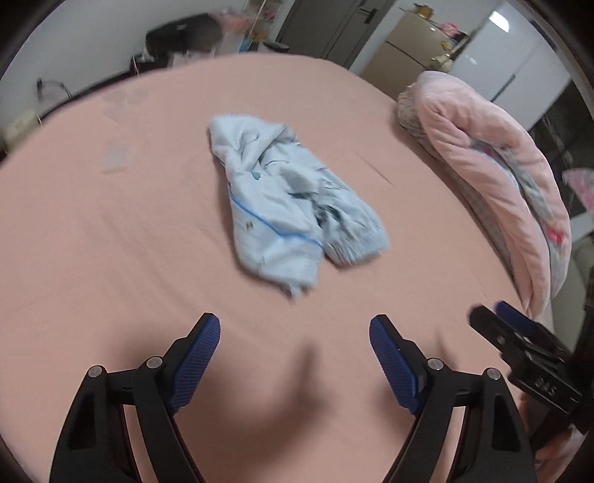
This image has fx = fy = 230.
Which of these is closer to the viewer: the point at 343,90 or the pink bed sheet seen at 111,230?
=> The pink bed sheet seen at 111,230
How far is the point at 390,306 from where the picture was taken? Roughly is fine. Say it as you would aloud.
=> Twenty-four centimetres
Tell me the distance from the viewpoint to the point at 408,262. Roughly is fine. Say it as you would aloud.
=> Thirty centimetres
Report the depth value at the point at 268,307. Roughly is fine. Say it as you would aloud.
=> Nineteen centimetres
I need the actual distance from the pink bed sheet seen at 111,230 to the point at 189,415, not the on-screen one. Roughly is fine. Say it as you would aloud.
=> Seventeen centimetres
